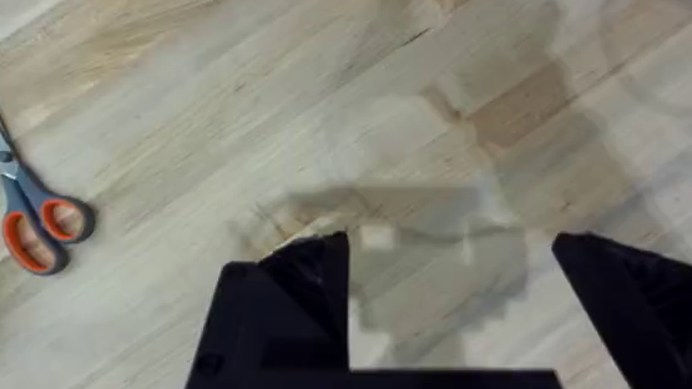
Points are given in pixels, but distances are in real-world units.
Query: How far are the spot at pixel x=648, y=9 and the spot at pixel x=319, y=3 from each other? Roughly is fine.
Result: 0.31 meters
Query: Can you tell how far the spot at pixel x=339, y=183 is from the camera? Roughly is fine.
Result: 0.43 meters
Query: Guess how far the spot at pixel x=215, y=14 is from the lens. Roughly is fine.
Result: 0.45 meters
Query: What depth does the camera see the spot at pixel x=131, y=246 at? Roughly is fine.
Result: 0.43 meters
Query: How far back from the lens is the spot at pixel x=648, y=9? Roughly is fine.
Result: 0.43 meters
